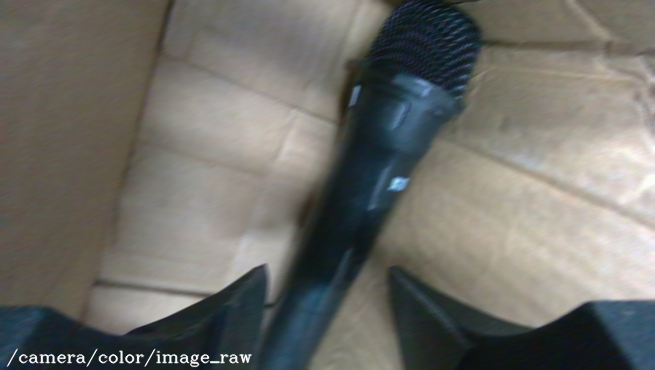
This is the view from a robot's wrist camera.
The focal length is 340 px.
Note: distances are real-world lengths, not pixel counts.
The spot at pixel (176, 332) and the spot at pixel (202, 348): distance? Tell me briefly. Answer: Straight line: 0.6 centimeters.
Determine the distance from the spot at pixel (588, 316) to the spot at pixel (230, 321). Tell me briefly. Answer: They're about 7.7 centimeters apart.
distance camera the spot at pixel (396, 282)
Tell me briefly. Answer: Depth: 12.5 centimeters.
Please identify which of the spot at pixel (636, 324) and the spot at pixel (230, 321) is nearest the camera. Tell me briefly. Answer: The nearer one is the spot at pixel (636, 324).
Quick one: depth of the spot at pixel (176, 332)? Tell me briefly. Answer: Somewhere near 6.8 centimeters.
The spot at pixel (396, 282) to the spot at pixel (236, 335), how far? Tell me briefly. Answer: It's about 6.1 centimeters.
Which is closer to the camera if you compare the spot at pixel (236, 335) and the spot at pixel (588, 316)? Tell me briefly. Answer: It's the spot at pixel (588, 316).
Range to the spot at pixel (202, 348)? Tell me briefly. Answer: Approximately 6.9 centimeters.
